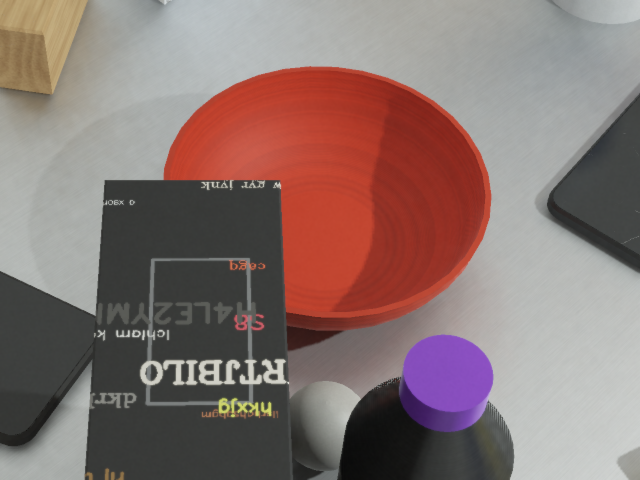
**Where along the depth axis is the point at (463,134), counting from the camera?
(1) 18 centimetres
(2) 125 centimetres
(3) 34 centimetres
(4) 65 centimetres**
4

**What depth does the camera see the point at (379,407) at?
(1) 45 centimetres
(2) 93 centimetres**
1

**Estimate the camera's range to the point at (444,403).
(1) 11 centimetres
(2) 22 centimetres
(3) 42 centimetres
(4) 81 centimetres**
3

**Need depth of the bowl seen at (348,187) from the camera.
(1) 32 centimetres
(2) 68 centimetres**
2

